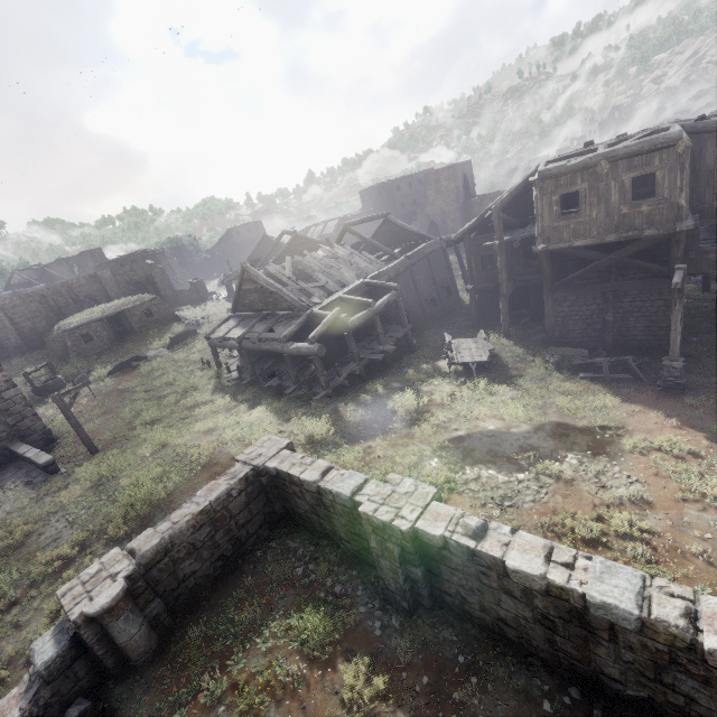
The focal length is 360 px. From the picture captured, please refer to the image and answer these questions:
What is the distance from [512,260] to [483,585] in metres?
18.6

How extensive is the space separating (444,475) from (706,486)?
6688 mm

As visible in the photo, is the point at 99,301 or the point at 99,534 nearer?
the point at 99,534

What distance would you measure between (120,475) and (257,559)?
7.51m

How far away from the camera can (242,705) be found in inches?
268

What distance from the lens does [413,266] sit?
25812 mm

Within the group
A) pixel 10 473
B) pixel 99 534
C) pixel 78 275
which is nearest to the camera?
pixel 99 534

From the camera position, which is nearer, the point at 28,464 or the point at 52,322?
the point at 28,464

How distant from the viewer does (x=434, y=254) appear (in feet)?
90.1

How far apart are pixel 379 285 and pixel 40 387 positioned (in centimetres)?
2499

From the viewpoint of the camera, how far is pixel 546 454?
11.8 metres

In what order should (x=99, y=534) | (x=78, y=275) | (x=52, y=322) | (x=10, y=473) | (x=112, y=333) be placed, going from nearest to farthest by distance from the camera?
(x=99, y=534) → (x=10, y=473) → (x=112, y=333) → (x=52, y=322) → (x=78, y=275)

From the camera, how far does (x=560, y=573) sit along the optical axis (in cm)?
561

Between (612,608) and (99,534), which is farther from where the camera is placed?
(99,534)

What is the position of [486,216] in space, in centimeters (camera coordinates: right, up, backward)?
(667, 737, -1864)

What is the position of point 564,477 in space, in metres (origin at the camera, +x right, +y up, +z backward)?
(6.15, -3.57, -10.73)

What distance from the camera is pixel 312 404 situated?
674 inches

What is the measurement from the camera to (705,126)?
43.3 feet

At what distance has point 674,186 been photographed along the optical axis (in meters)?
12.7

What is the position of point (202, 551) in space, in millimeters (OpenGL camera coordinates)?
(-4043, -4999, -9273)

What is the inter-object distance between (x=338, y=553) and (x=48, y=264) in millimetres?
100148

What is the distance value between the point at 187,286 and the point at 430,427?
227 feet

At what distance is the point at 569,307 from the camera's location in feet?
59.3
